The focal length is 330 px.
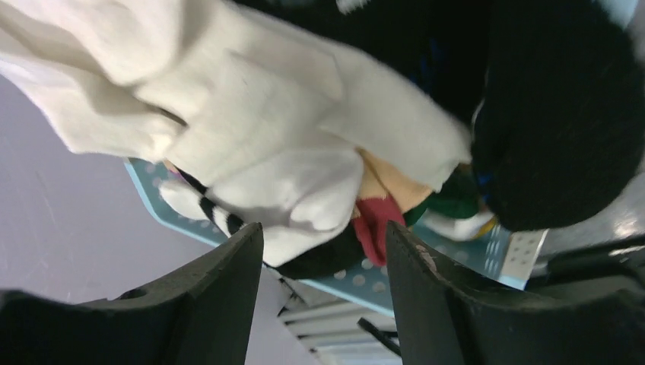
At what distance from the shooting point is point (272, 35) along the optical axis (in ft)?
0.42

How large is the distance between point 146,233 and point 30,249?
111mm

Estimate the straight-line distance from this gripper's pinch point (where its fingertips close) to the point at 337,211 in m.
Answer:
0.02

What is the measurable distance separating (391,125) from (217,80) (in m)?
0.07

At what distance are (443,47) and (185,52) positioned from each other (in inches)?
3.98

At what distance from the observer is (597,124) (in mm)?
90

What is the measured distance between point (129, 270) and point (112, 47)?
0.35 metres

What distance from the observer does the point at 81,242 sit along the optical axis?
14.70 inches

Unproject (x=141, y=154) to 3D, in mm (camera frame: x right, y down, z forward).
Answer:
(-107, -17, 188)

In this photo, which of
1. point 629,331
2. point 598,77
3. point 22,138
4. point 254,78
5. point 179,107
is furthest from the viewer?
point 22,138

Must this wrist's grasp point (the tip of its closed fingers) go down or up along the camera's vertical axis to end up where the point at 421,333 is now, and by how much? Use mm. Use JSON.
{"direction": "down", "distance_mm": 22}

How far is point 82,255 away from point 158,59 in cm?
34.6

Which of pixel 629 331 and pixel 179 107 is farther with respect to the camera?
pixel 179 107

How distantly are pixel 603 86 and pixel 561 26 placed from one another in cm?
2.1

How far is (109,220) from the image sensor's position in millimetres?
399

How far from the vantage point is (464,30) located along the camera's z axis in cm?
12.0

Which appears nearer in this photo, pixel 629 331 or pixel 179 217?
pixel 629 331

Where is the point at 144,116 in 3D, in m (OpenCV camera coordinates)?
(-0.084, -0.031, 0.150)

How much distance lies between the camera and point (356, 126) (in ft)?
0.44

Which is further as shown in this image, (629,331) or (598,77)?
(598,77)

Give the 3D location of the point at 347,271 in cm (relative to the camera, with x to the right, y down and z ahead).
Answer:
(1.5, 6.3, 23.5)

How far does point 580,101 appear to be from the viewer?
89 mm

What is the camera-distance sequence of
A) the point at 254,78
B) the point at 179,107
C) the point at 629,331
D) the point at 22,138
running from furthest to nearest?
the point at 22,138, the point at 179,107, the point at 254,78, the point at 629,331

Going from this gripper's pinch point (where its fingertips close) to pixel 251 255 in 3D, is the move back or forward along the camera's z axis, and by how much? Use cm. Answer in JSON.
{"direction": "back", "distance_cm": 2.8}

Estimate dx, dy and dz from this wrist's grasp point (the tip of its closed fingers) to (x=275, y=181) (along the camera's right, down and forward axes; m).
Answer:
(-0.023, -0.020, 0.010)

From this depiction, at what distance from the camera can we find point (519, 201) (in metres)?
0.11

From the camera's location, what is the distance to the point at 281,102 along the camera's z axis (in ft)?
0.41
